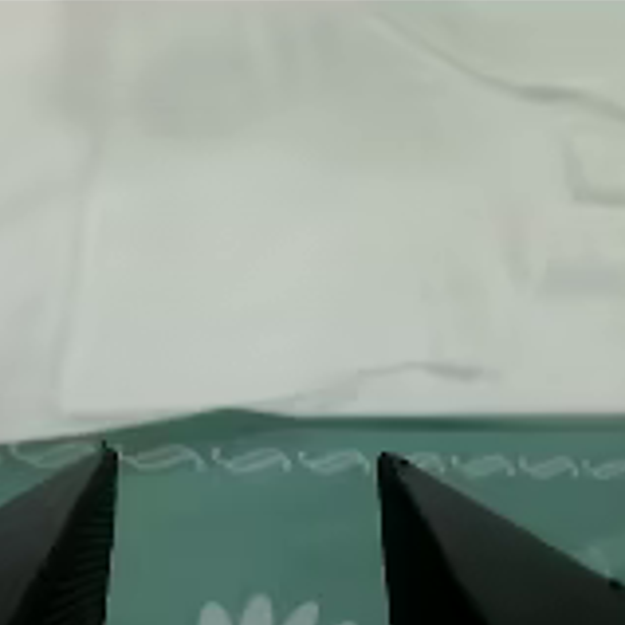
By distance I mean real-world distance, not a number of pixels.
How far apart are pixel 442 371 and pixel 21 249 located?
0.167 metres

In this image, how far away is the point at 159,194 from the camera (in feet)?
1.018

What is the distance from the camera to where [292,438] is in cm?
34.3

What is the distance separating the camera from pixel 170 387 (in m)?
0.319

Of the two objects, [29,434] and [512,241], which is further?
[512,241]

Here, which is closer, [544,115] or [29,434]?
[29,434]

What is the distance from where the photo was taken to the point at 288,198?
33.2 centimetres

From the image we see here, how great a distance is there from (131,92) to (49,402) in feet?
0.340

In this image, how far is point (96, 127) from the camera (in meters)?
0.299

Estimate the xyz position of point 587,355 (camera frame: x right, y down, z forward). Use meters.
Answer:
(0.116, 0.018, 0.403)

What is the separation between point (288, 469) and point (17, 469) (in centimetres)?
9.8

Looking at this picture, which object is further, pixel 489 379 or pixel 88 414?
pixel 489 379

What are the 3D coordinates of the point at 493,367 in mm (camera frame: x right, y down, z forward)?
(72, 22, 381)

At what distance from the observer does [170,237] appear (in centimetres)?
31.4

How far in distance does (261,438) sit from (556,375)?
135 mm

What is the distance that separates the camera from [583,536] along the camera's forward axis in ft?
1.355

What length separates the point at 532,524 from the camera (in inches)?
15.72

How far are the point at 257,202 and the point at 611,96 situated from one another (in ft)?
0.534

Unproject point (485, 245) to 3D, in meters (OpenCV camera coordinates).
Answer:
(0.067, -0.026, 0.373)

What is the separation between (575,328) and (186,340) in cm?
17.1

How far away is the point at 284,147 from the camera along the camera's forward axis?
1.081ft
